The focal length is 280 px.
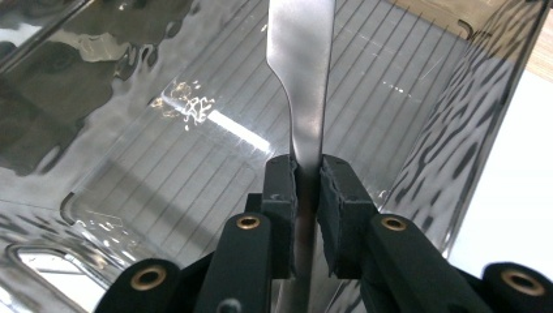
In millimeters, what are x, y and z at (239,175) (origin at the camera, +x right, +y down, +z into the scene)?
(-21, 11, 163)

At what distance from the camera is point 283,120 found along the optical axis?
17.3 centimetres

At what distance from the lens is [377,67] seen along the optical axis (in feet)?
0.61

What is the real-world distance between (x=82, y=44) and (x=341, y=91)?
0.450 ft

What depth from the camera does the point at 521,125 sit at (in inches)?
6.99

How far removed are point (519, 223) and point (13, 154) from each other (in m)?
0.25

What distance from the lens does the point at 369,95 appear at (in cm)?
18.0

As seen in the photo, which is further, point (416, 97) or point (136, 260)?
point (416, 97)

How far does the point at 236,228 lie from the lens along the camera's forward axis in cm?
6.6

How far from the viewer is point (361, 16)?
7.88 inches

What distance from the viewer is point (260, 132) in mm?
171

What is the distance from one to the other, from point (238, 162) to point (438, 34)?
0.17 meters

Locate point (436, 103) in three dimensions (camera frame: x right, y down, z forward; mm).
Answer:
(102, -34, 180)

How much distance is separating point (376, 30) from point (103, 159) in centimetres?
19.5

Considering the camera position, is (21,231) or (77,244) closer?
(21,231)

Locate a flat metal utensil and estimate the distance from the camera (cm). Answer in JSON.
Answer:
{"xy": [300, 78], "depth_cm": 8.8}

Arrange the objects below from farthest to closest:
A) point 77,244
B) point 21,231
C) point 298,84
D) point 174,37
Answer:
point 174,37 > point 77,244 > point 21,231 > point 298,84

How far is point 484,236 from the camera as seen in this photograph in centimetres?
15.6
